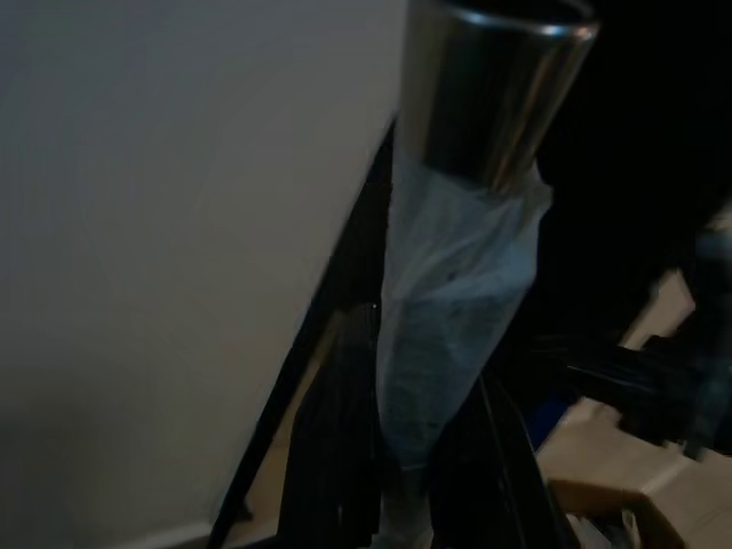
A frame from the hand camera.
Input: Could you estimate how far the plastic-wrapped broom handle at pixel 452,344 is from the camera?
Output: About 0.059 metres.
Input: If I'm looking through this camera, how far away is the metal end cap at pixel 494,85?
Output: About 0.051 metres.
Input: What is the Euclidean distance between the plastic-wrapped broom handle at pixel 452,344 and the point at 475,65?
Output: About 0.033 metres.
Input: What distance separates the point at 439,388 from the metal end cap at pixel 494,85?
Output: About 0.038 metres.
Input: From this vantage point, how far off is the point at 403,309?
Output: About 0.058 metres.
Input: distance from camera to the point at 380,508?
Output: About 0.068 metres.
